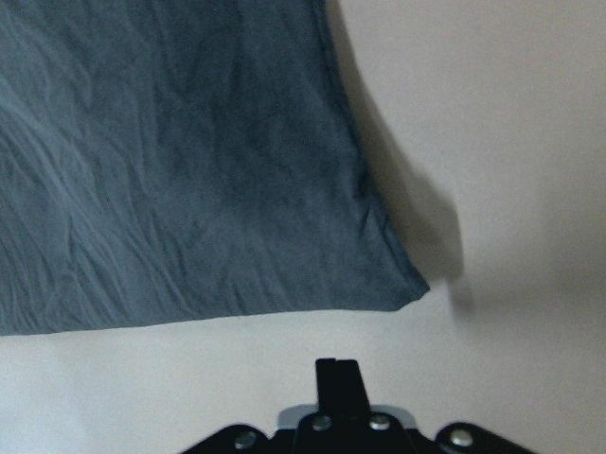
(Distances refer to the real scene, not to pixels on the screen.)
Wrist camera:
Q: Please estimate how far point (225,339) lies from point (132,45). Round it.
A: I'd say 16 centimetres.
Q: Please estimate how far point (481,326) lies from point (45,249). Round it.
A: I'd say 28 centimetres.
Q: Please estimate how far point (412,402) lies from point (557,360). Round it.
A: I'd say 6 centimetres.
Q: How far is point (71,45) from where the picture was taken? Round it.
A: 23 centimetres from the camera.
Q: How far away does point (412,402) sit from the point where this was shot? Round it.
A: 19 centimetres or so.
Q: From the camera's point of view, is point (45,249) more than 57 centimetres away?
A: no
